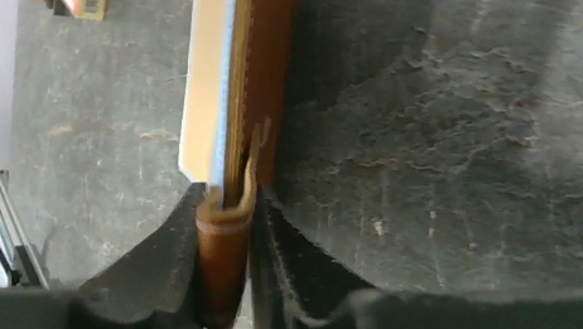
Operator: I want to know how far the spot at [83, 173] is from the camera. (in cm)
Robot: Approximately 40.7 cm.
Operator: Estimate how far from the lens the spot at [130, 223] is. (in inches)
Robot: Approximately 13.0 in.
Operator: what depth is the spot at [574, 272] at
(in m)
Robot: Approximately 0.123 m.
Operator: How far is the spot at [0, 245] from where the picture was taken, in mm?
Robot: Approximately 711 mm.
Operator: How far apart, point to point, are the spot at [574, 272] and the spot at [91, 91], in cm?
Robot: Approximately 35.0 cm.
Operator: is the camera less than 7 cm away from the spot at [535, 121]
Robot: No.
